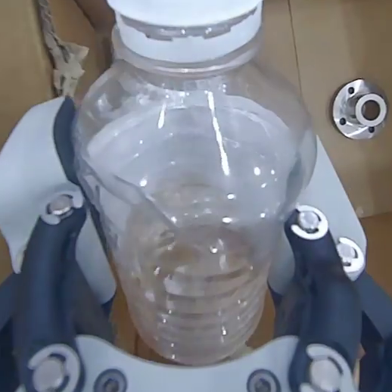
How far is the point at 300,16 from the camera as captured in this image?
1.033ft

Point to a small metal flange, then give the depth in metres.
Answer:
[362, 107], 0.341 metres

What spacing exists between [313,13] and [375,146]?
5.63 inches

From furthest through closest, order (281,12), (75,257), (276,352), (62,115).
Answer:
(281,12) > (62,115) > (75,257) > (276,352)

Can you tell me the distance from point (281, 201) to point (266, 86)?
0.099 ft

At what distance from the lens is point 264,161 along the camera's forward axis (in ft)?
0.290

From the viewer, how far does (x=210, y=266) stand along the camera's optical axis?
0.331 ft

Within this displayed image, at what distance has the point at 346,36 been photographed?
32.4 centimetres

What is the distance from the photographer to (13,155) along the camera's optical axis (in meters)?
0.105

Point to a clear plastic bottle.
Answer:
(190,153)

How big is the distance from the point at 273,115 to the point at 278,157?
0.011 meters

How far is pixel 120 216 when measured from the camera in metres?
0.095

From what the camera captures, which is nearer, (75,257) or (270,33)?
(75,257)

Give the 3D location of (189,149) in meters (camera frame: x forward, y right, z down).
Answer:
(0.085, -0.001, -0.011)

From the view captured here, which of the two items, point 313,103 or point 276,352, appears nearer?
point 276,352

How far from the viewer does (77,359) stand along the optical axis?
64 millimetres

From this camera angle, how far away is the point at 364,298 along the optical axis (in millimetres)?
87

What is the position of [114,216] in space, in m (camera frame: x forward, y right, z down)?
(0.097, -0.021, 0.005)

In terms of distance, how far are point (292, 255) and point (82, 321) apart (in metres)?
0.051
